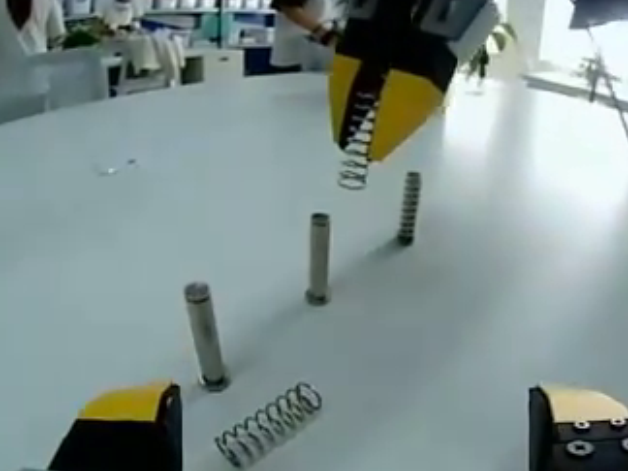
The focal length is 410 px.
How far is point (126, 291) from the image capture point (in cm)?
25.8

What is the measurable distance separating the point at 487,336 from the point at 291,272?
0.142m

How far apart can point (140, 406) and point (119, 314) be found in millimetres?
163

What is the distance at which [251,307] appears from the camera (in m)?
0.255

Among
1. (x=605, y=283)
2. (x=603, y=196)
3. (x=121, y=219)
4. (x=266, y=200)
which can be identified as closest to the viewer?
(x=605, y=283)

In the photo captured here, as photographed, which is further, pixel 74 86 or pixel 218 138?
pixel 74 86

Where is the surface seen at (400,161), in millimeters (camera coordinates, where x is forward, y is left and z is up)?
(539, -117, 99)

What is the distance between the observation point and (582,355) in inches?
8.25

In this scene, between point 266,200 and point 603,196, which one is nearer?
point 266,200

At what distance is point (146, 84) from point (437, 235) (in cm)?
261.9

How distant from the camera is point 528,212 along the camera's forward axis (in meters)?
0.404

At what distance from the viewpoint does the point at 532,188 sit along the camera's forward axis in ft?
1.551

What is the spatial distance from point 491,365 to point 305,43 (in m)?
1.473

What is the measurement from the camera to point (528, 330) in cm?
23.5

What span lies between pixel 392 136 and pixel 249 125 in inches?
21.86

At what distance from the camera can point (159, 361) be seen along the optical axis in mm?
205

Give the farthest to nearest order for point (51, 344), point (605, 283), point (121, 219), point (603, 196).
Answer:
1. point (603, 196)
2. point (121, 219)
3. point (605, 283)
4. point (51, 344)

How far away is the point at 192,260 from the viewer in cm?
29.9

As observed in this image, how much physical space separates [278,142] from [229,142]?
0.242 ft

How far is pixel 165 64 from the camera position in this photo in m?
2.408

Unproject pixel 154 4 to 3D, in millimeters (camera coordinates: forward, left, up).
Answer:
(3576, 1717, 2387)

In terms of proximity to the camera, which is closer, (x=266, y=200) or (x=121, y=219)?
(x=121, y=219)

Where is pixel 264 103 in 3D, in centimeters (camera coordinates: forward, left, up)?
(89.2, 11.4, 29.8)
